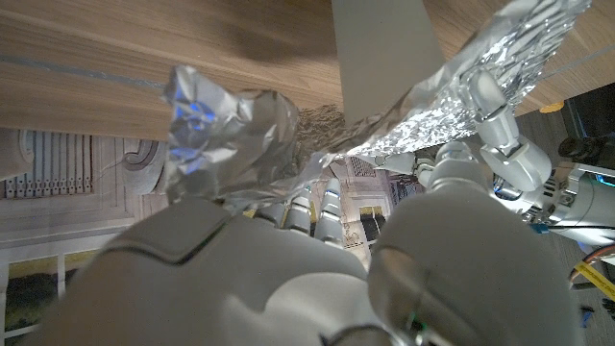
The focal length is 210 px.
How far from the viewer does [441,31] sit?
1.001ft

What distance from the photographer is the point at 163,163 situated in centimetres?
57.8

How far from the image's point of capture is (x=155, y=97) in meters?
0.387

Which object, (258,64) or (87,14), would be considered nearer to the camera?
(87,14)

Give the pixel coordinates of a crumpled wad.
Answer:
(226, 130)

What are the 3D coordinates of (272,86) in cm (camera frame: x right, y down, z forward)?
(-7.1, -16.0, 39.0)

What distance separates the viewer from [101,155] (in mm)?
517

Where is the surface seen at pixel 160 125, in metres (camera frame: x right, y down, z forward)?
(-0.341, -0.116, 0.484)

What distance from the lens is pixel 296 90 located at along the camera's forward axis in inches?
16.20

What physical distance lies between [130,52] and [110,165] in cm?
36.3

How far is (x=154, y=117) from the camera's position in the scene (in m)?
0.454

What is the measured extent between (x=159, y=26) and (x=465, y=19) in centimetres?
39.7

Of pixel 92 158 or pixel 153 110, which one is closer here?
pixel 153 110

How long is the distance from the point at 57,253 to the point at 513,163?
790 millimetres

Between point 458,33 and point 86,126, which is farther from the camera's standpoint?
point 86,126

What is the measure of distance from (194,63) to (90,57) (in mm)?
128

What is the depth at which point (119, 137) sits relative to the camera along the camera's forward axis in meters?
0.538

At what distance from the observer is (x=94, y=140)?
51.4cm
